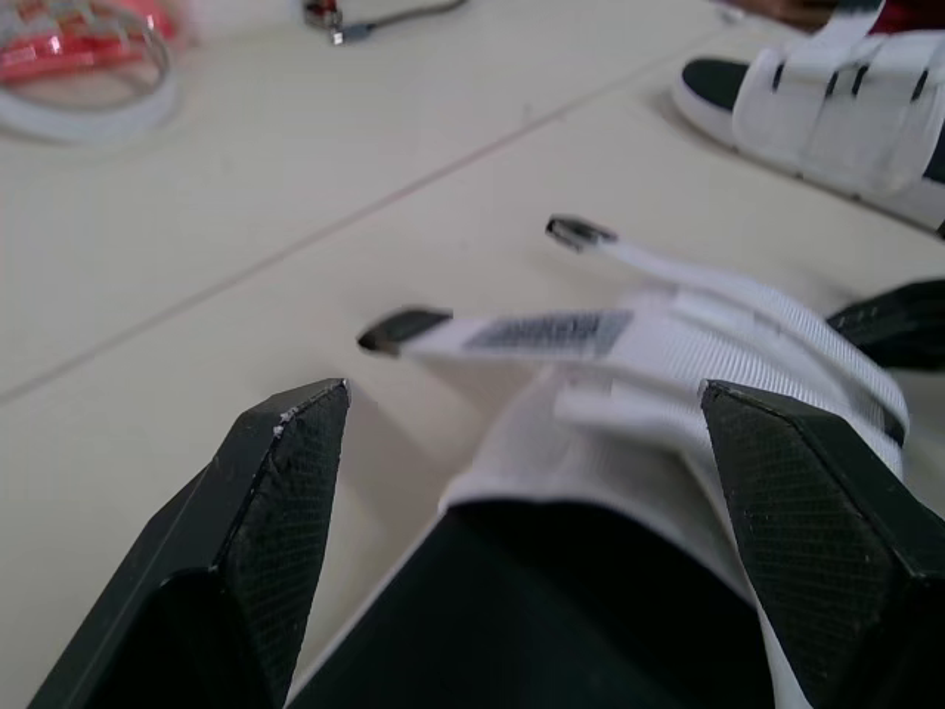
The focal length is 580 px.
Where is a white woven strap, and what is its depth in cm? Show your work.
Pixel: (848, 114)
Edges: (838, 43), (838, 186)
Apparent size = 186 − 43 = 143 px
True size ≈ 7.6 cm
Depth = focal length × true size ÷ apparent size = 580 × 7.6 ÷ 143 = 30.8 cm
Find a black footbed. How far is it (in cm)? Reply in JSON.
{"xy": [716, 80], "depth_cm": 36.8}
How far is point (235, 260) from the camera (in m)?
0.239
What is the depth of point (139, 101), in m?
0.309
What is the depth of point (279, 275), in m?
0.237
